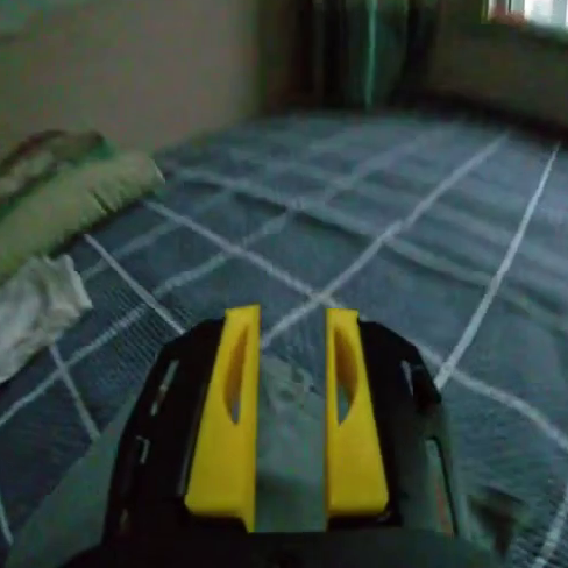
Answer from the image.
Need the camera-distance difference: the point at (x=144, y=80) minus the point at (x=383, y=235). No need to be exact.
Approximately 52 centimetres.
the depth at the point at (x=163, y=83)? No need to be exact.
Approximately 122 centimetres.
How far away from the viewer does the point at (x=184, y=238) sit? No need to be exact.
Approximately 72 centimetres.
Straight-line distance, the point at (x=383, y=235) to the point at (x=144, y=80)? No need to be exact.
Approximately 120 centimetres.
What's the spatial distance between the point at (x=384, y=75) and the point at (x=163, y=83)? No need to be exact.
Approximately 104 centimetres.
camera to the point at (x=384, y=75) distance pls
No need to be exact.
Approximately 142 centimetres.
